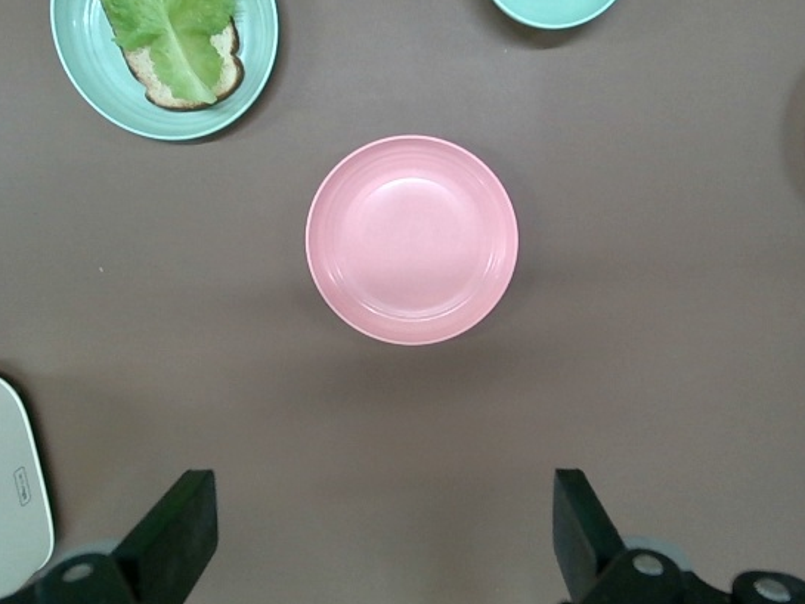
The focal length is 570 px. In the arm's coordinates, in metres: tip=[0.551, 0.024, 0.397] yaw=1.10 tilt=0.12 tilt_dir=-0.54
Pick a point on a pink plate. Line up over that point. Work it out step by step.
Pink plate: pixel (412, 222)
Spot straight below the gripper: (415, 244)
Error right in the picture ≈ -0.002 m
Error up in the picture ≈ 0.022 m
Picture right, in the arm's axes = (cos(yaw), sin(yaw)) = (cos(1.10), sin(1.10)) = (0.454, 0.891)
Picture up, in the arm's axes = (-sin(yaw), cos(yaw)) = (-0.891, 0.454)
Move = error right · picture right + error up · picture up = -0.002 · (0.454, 0.891) + 0.022 · (-0.891, 0.454) = (-0.021, 0.008) m
Target = tip + move = (0.551, 0.024) + (-0.021, 0.008) = (0.530, 0.032) m
Distance to move = √((-0.021)² + 0.008²) = 0.022 m
Already lined up (within 0.02 m)? 0.022 ≥ 0.02, so no
